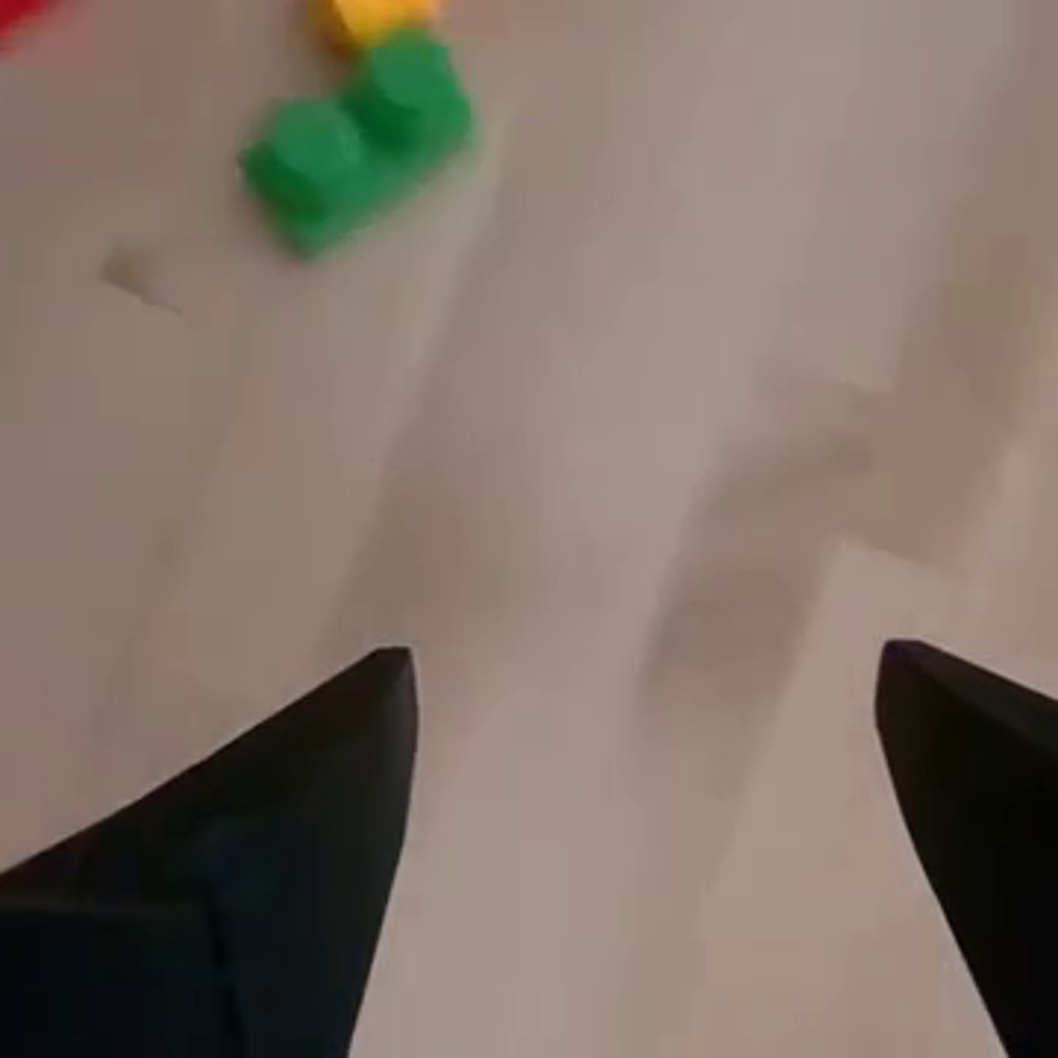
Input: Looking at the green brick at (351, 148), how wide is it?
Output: That'd be about 30 millimeters.
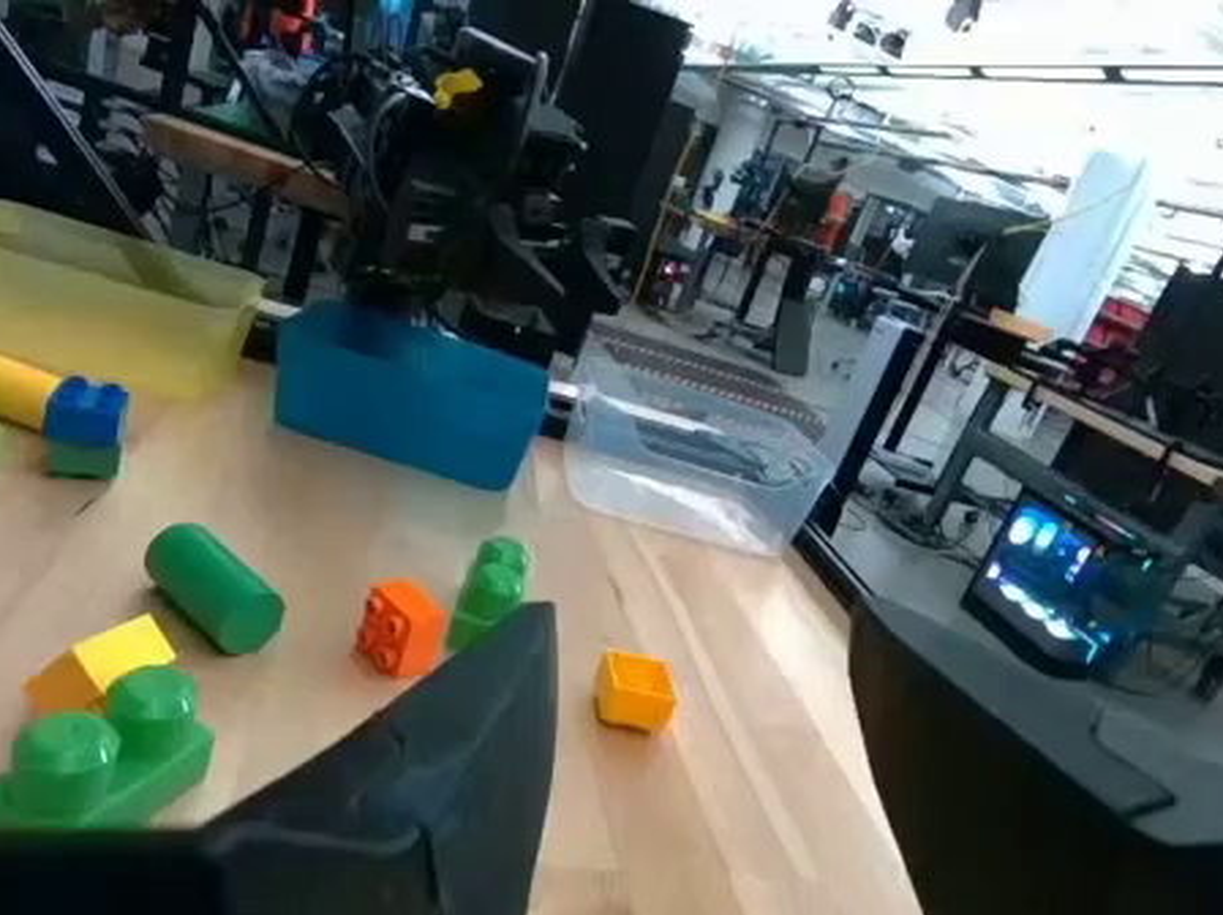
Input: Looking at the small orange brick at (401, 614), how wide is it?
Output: That'd be about 34 millimeters.
